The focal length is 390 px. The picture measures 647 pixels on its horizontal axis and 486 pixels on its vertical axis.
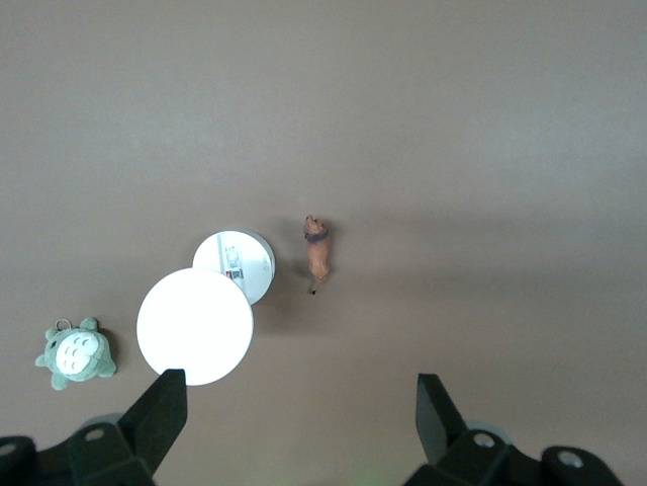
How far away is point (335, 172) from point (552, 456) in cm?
51.6

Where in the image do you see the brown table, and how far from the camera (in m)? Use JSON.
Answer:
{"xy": [485, 152], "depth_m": 0.578}

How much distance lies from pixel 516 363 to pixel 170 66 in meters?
0.704

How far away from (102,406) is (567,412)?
0.786 meters

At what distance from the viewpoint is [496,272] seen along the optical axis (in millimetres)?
612

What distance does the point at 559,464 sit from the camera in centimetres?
9.3

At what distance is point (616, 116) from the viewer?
56.9 centimetres

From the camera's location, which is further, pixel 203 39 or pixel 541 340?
pixel 541 340

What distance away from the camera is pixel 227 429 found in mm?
664

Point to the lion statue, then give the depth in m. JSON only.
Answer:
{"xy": [318, 254], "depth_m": 0.549}

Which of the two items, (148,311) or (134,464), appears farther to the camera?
(148,311)

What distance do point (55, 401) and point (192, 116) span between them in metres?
0.527

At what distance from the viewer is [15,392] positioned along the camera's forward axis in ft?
2.132

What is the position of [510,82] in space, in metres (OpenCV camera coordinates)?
(0.264, -0.237, 0.560)

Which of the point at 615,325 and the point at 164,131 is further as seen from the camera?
the point at 615,325

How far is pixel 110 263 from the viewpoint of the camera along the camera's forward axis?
0.610 metres

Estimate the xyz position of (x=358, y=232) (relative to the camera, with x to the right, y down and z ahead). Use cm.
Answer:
(4.9, -2.3, 60.1)

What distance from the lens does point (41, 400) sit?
65.3 cm

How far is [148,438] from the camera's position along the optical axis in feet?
0.393
